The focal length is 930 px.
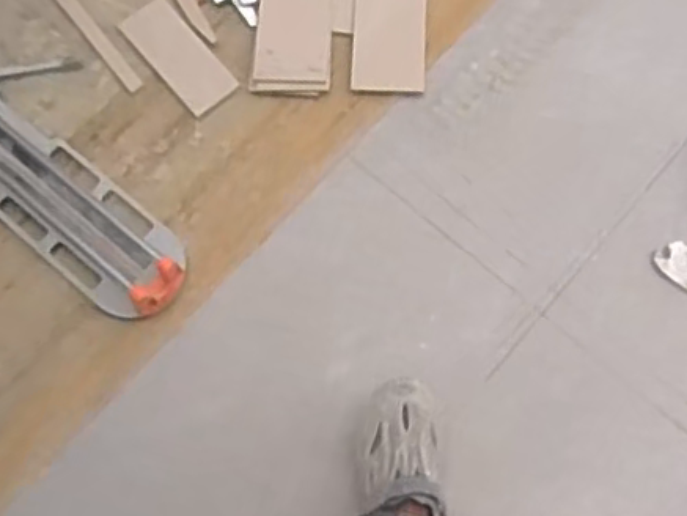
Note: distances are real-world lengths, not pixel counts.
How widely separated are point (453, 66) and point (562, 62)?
16.0cm

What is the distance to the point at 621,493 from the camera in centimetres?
116.5

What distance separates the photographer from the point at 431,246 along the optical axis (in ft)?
4.22

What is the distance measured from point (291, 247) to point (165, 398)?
0.848 ft

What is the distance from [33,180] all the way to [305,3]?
1.527 feet

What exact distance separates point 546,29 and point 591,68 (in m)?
0.09

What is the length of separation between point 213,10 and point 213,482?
26.76 inches

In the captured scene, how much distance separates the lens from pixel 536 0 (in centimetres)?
137.0

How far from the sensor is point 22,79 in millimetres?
1366

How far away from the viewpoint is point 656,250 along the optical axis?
126.3 cm

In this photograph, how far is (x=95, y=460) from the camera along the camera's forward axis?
1240 millimetres

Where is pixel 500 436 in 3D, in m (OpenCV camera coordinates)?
(0.204, 0.228, 1.214)

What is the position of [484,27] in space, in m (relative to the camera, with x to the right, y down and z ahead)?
(0.212, -0.345, 1.365)

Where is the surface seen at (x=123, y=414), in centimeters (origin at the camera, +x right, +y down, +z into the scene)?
(-28.5, 20.1, 125.0)

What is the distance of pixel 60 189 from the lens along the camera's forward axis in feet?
4.32

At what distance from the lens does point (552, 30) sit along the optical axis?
135.6cm

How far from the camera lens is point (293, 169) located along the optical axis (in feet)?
4.37

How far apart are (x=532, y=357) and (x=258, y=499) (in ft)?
1.31
